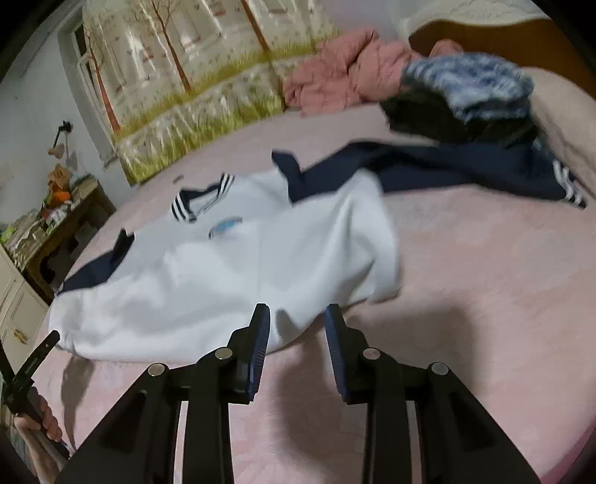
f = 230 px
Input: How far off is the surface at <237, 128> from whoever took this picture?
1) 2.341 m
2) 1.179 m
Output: 2)
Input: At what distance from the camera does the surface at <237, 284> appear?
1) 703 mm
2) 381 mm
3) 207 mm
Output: 3)
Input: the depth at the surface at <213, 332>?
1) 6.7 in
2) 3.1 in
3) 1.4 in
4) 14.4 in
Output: 1)
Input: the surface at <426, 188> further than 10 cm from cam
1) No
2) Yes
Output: 2)
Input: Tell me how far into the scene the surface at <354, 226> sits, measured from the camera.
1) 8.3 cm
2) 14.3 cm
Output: 2)
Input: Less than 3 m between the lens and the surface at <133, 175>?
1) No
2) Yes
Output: 2)
